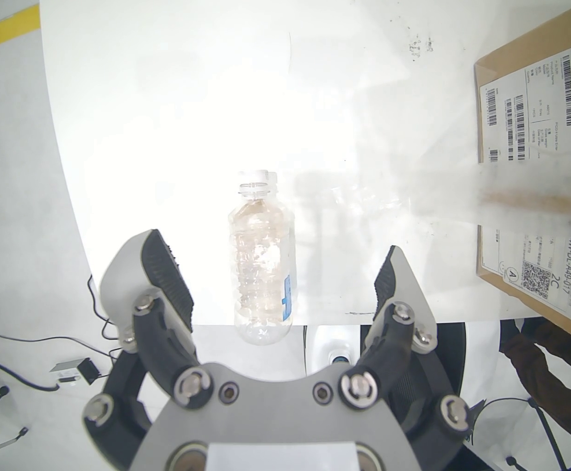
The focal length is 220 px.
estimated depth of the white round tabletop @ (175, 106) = 9.1 in.
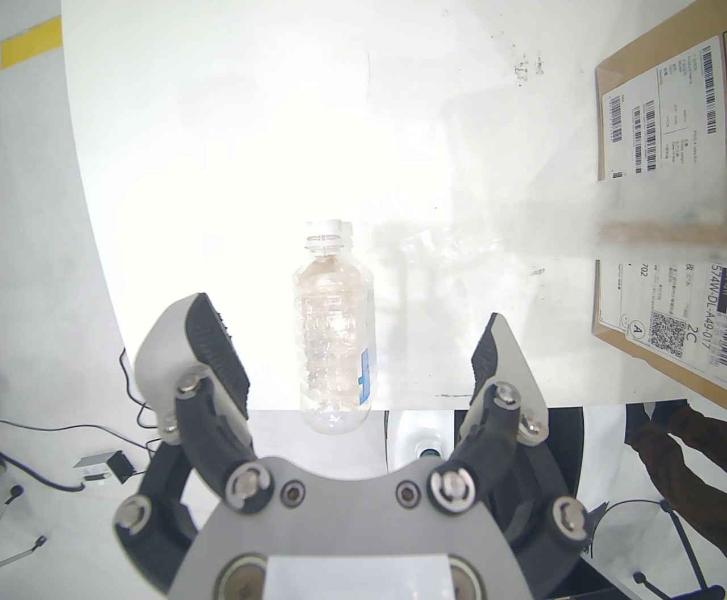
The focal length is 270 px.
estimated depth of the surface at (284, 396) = 11.7 in.
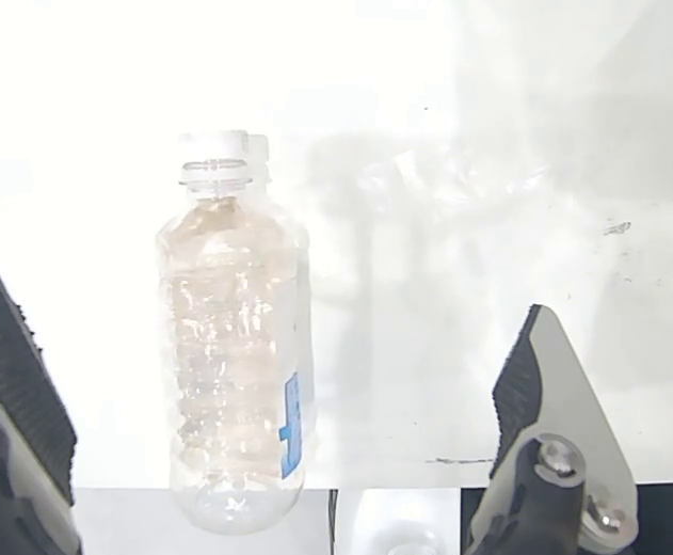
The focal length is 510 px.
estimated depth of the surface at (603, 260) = 10.6 in.
